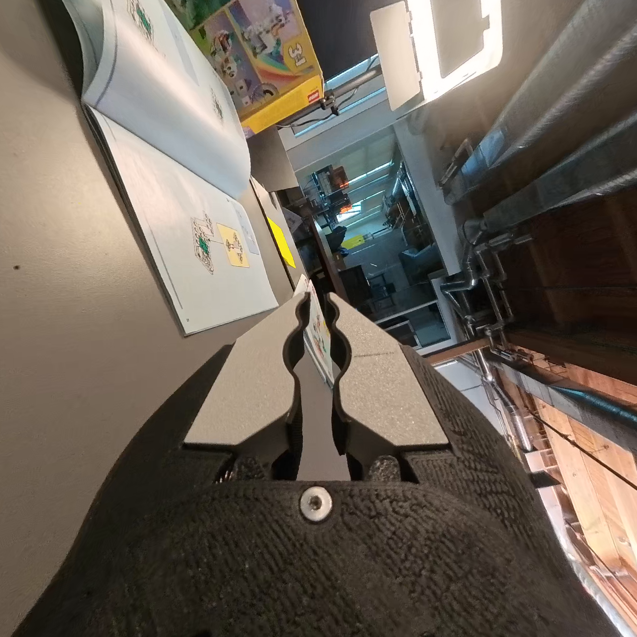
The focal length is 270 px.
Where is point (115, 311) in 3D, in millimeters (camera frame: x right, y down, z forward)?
(-84, -3, 111)

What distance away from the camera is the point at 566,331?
3.54 metres

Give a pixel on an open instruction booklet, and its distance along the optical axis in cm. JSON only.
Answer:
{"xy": [193, 220], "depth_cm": 19.1}

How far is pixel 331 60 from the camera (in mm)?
1751

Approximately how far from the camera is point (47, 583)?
0.07m

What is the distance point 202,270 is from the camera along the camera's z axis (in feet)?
0.60

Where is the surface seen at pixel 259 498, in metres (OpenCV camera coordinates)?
(-0.011, 0.034, 0.051)

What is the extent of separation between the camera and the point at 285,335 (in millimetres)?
100

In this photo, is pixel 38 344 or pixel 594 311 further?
pixel 594 311

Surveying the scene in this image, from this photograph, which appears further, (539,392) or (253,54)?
(539,392)

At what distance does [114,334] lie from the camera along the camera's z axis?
4.19 inches

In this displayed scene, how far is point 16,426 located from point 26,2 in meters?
0.19

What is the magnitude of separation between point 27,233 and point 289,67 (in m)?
0.34

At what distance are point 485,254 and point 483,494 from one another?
17.372 feet

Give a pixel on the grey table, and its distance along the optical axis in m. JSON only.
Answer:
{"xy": [51, 241], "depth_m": 0.097}

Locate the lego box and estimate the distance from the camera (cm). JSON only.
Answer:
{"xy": [262, 58], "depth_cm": 30.4}

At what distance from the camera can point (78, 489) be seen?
0.257ft

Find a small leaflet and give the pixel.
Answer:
[318,341]

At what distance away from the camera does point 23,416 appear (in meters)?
0.07

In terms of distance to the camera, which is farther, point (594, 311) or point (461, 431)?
point (594, 311)

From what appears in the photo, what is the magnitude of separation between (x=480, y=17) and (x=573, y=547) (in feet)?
25.85
